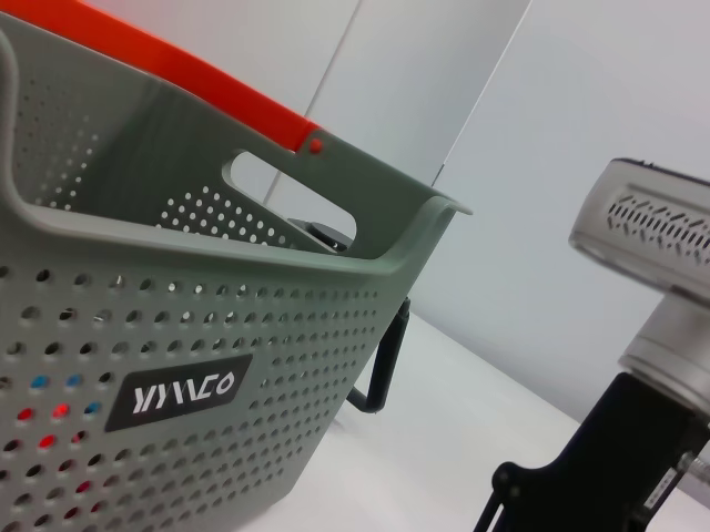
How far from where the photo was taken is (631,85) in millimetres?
859

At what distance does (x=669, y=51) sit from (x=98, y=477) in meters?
0.852

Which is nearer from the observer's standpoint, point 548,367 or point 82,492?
point 82,492

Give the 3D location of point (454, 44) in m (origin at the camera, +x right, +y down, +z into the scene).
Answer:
(0.124, -0.265, 0.795)

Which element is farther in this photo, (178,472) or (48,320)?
(178,472)

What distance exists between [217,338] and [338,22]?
0.449m

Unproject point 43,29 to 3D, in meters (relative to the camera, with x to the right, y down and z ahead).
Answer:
(-0.171, -0.136, 0.383)

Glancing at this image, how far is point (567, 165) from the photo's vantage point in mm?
898

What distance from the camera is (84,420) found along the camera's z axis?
0.197 meters

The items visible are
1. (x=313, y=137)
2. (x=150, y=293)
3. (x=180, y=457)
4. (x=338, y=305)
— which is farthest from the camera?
(x=313, y=137)

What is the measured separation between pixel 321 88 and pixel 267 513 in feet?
1.310

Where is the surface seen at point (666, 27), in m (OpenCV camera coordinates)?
(0.390, -0.300, 0.837)

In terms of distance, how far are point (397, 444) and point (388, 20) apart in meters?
0.403

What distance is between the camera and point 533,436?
720mm

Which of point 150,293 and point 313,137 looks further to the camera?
point 313,137

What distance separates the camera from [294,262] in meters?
0.224

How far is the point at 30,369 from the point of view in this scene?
173 millimetres

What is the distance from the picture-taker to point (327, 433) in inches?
19.33

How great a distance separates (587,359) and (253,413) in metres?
0.727

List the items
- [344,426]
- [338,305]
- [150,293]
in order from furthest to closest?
[344,426]
[338,305]
[150,293]

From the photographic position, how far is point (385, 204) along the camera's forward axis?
394 millimetres

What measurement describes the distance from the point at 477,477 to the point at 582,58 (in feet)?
1.922

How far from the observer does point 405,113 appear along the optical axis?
784 millimetres
